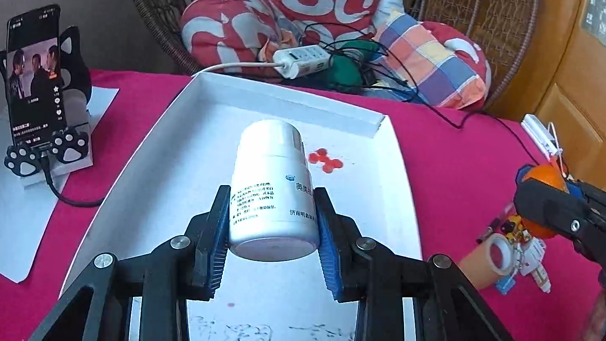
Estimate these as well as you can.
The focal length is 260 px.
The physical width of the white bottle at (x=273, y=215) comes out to 3 cm.
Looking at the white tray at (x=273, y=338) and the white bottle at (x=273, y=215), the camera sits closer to the white bottle.
